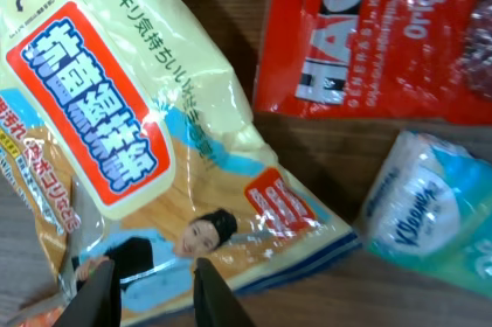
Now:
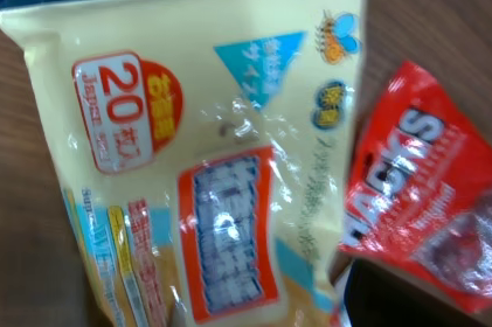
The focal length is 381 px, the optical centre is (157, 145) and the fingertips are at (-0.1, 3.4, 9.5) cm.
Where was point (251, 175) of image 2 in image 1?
[75, 38]
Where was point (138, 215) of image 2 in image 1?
out of view
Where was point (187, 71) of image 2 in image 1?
out of view
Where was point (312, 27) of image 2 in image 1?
out of view
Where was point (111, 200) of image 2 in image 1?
out of view
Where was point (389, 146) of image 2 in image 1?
out of view
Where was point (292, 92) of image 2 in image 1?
out of view
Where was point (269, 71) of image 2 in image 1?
out of view
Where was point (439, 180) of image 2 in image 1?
out of view
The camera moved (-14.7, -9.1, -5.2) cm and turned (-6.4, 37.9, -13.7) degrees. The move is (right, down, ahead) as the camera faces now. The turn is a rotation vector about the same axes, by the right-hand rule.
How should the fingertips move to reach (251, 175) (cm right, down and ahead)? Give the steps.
Match in image 1: (75, 38)
Lens distortion: small
With the camera's turn undone = (75, 38) rotated by (6.4, -37.9, 13.7) degrees = (-250, -145)
Shift in x = -250 - 251 = -501 px
Pixels from centre = -250 - 157 = -407 px
Depth = (focal length × move right - pixels from centre × move ahead) / shift = (381 × (-14.7) - (-407) × (-5.2)) / (-501) = (-5600.7 - 2116.4) / (-501) = -7717.1 / (-501) = 15.4 cm
Right of the camera = (x - centre x) × depth / focal length = (251 - 157) × 15.4 / 381 = 3.8 cm
Down from the camera = (y - centre y) × depth / focal length = (175 - 145) × 15.4 / 381 = 1.2 cm
Offset = (right, down, depth) - fingertips = (3.8, 1.2, 15.4) - (-0.1, 3.4, 9.5) = (3.9, -2.2, 5.9) cm
Between the fingers? no
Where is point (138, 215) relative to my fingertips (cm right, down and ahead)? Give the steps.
Match in image 1: out of view, so can't triangulate
Depth ≈ 14.3 cm
Right of the camera = (x - centre x) × depth / focal length = (138 - 157) × 14.3 / 381 = -0.7 cm
Down from the camera = (y - centre y) × depth / focal length = (215 - 145) × 14.3 / 381 = 2.6 cm
Offset = (right, down, depth) - fingertips = (-0.7, 2.6, 14.3) - (-0.1, 3.4, 9.5) = (-0.6, -0.8, 4.8) cm
Between the fingers? no
